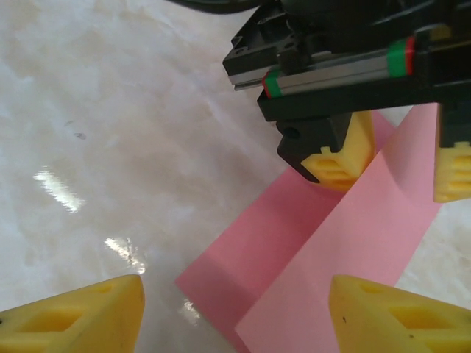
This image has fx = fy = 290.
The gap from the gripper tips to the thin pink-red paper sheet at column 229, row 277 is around 6.2 cm.
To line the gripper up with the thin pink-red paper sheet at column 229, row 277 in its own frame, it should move 0.4 cm left and 4.1 cm down.
